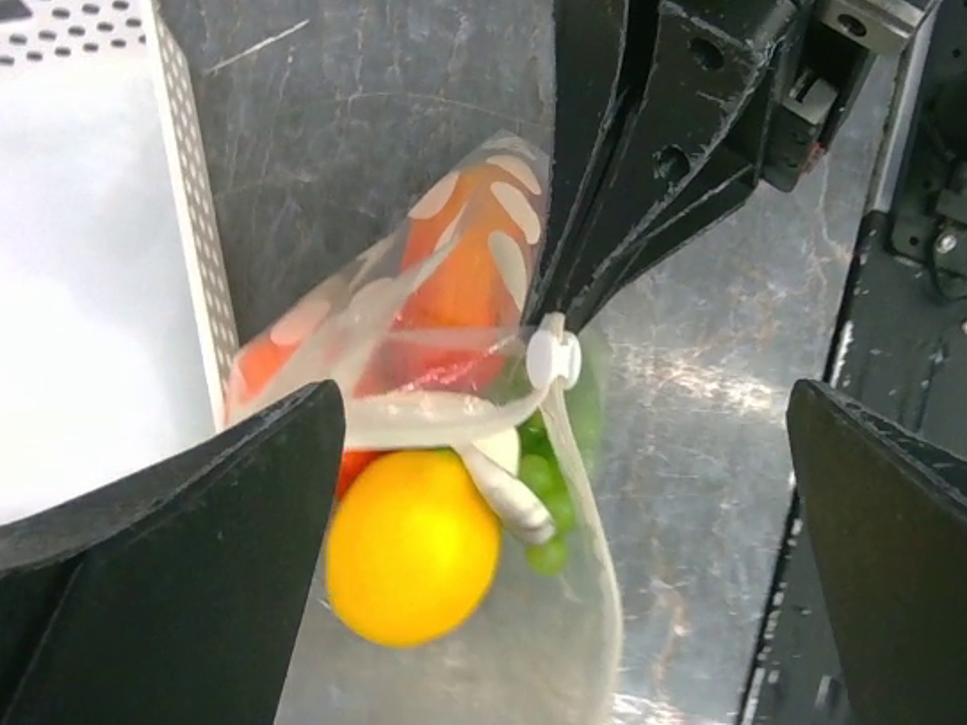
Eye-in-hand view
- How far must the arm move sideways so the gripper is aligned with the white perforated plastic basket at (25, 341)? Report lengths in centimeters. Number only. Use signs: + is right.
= -29.2
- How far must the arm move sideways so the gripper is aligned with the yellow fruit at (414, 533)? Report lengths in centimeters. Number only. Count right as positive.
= -5.9
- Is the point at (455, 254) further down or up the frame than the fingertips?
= Up.
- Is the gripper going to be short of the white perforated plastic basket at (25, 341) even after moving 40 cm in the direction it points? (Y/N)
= N.
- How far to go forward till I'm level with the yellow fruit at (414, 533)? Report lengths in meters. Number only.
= 0.037
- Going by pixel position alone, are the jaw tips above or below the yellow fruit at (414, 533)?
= Above.
